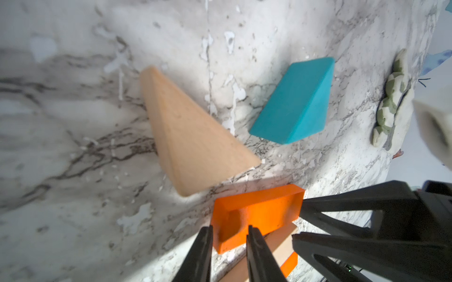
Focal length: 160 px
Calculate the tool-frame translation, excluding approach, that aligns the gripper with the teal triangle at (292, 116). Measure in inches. 1.4 right, 2.4 up
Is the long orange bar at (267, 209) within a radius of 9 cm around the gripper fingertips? yes
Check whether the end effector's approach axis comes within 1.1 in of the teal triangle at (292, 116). no
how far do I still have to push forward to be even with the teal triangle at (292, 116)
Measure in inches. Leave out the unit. 0.9
